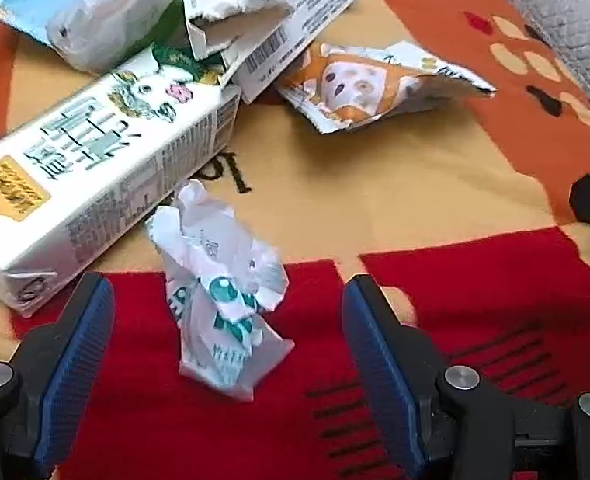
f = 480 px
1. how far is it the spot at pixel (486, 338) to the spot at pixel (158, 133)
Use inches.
6.2in
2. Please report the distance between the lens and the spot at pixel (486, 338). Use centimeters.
The spot at pixel (486, 338) sits about 19.2cm away.
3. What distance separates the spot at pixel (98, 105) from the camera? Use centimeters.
Looks like 16.0cm.
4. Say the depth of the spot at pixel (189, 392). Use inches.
The spot at pixel (189, 392) sits about 6.0in away.
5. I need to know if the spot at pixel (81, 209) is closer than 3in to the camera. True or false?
False.
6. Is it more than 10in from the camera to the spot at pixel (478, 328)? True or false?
False.
